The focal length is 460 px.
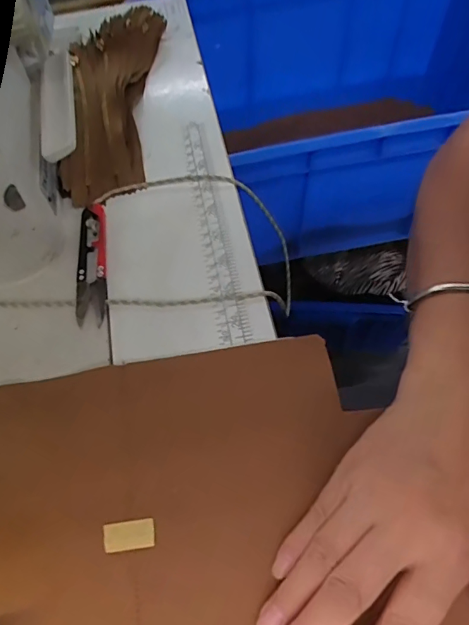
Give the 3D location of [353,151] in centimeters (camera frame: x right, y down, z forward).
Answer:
(12.7, -17.2, 50.9)

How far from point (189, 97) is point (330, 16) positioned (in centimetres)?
41.1

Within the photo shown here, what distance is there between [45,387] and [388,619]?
0.228 metres

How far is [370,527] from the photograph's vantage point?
215 millimetres

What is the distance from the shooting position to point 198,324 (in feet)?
1.042

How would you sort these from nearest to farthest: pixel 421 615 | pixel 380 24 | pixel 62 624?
pixel 421 615 → pixel 62 624 → pixel 380 24

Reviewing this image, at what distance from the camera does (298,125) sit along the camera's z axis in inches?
31.35

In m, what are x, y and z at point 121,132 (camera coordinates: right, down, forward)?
(-0.095, -0.150, 0.393)

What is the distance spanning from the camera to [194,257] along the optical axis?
34.7 centimetres

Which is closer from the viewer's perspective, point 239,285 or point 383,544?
point 383,544

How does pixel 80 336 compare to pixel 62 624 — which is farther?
pixel 80 336

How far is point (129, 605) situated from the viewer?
0.231 meters

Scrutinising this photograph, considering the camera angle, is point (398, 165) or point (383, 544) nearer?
point (383, 544)

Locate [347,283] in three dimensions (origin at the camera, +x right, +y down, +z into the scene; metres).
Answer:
(0.187, -0.047, 0.781)

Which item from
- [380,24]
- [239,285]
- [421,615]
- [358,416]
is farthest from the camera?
[380,24]

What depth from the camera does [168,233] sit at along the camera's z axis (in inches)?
14.07

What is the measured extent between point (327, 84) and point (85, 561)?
0.843 m

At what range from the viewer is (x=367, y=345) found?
885 mm

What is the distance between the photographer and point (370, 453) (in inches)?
9.28

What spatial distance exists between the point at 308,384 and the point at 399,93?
30.60 inches

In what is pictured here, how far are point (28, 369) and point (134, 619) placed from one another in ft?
0.539

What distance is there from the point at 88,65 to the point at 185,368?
1.075 ft

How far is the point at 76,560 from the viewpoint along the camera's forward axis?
0.791 feet
